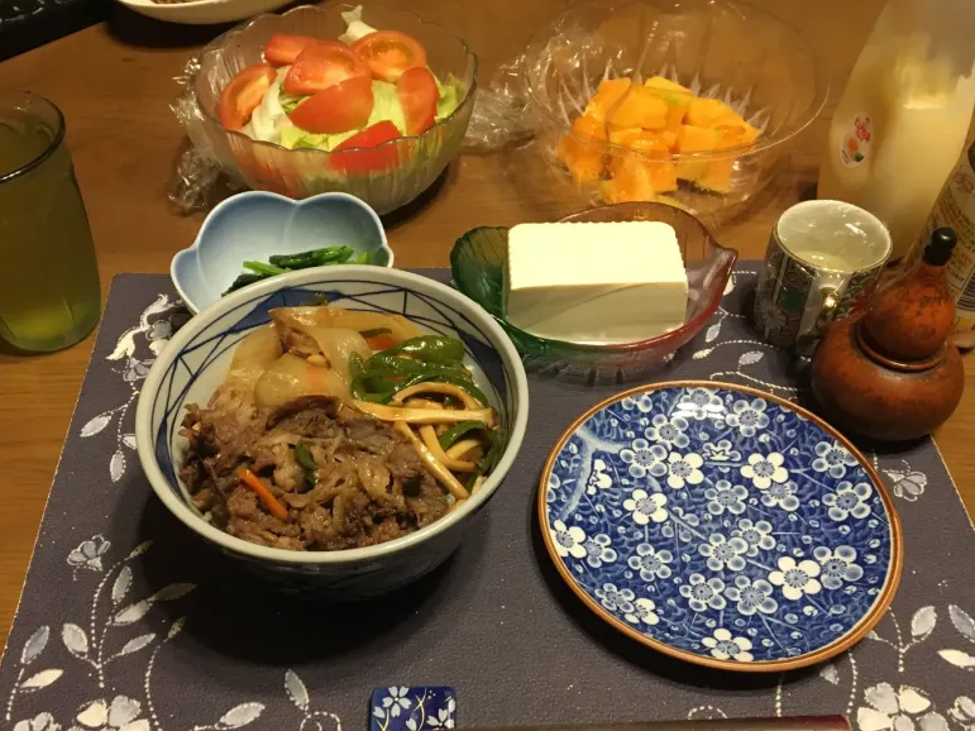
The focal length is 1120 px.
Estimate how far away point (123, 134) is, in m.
0.69
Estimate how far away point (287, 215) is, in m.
0.58
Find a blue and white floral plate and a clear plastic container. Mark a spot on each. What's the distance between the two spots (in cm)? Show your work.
Blue and white floral plate: at (721, 526), depth ≈ 47.9 cm
Clear plastic container: at (680, 57), depth ≈ 71.3 cm
Difference across the image ≈ 27.4 cm
Depth difference = 71.3 - 47.9 = 23.4 cm
Distance = sqrt(difference across the image^2 + depth difference^2) = sqrt(27.4^2 + 23.4^2) = 36.0 cm
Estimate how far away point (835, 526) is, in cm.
47.1
